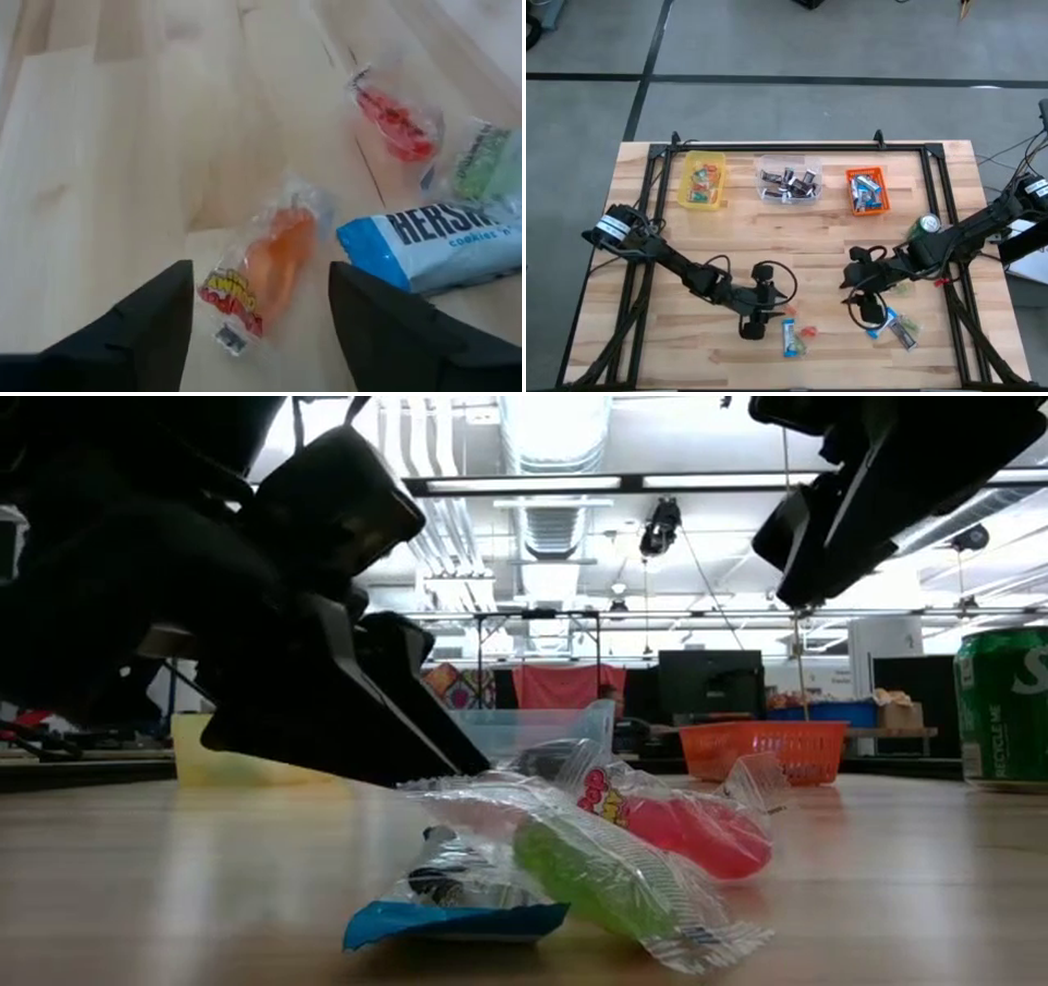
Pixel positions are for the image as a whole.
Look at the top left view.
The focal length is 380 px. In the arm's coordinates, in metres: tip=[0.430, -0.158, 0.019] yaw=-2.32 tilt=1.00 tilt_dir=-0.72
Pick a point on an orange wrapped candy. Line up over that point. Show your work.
Orange wrapped candy: pixel (259, 269)
Spot straight below the gripper: (262, 291)
Error right in the picture ≈ 0.000 m
Error up in the picture ≈ 0.006 m
Picture right, in the arm's axes = (cos(yaw), sin(yaw)) = (cos(-2.32), sin(-2.32)) = (-0.681, -0.732)
Picture up, in the arm's axes = (-sin(yaw), cos(yaw)) = (0.732, -0.681)
Move = error right × picture right + error up × picture up = 0.000 × (-0.681, -0.732) + 0.006 × (0.732, -0.681) = (0.004, -0.004) m
Goal = tip + move = (0.430, -0.158) + (0.004, -0.004) = (0.434, -0.162) m
Length of the move = √(0.004² + (-0.004)²) = 0.006 m
Already lined up (within 0.02 m)? 0.006 < 0.02, so yes
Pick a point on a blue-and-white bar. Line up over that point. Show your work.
Blue-and-white bar: pixel (467, 231)
Spot straight below the gripper: (262, 291)
Error right in the picture ≈ 0.069 m
Error up in the picture ≈ 0.018 m
Picture right, in the arm's axes = (cos(yaw), sin(yaw)) = (cos(-2.32), sin(-2.32)) = (-0.681, -0.732)
Picture up, in the arm's axes = (-sin(yaw), cos(yaw)) = (0.732, -0.681)
Move = error right × picture right + error up × picture up = 0.069 × (-0.681, -0.732) + 0.018 × (0.732, -0.681) = (-0.034, -0.063) m
Goal = tip + move = (0.430, -0.158) + (-0.034, -0.063) = (0.396, -0.221) m
Length of the move = √((-0.034)² + (-0.063)²) = 0.072 m
Already lined up (within 0.02 m)? 0.072 ≥ 0.02, so no
